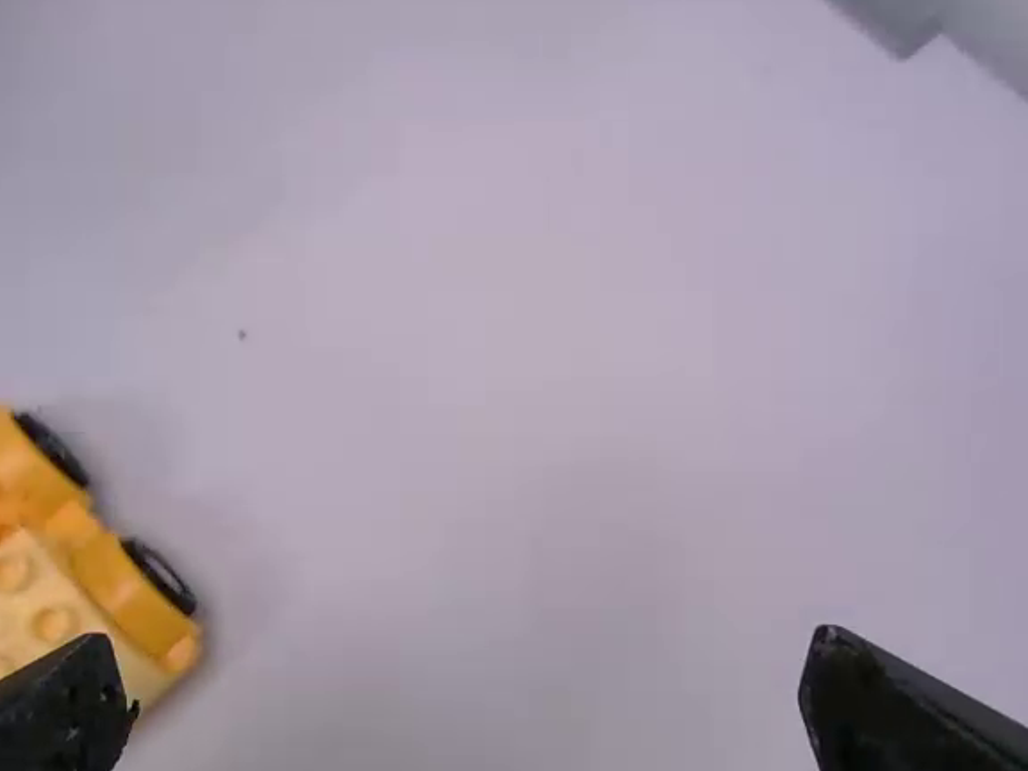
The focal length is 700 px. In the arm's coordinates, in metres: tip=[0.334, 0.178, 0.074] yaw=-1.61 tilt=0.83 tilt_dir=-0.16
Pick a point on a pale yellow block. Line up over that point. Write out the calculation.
Pale yellow block: pixel (11, 609)
Spot straight below the gripper: (416, 679)
Offset right in the image: about -0.093 m
Offset up in the image: about 0.013 m
Image right, in the arm's axes = (cos(yaw), sin(yaw)) = (cos(-1.61), sin(-1.61)) = (-0.039, -0.999)
Image up, in the arm's axes = (-sin(yaw), cos(yaw)) = (0.999, -0.039)
Move = offset right * image right + offset up * image up = -0.093 * (-0.039, -0.999) + 0.013 * (0.999, -0.039) = (0.017, 0.092) m
New position = tip + move = (0.334, 0.178) + (0.017, 0.092) = (0.351, 0.270) m
Distance to move = sqrt(0.017^2 + 0.092^2) = 0.094 m
Lined up to begin with (within 0.02 m)? 0.094 >= 0.02, so no
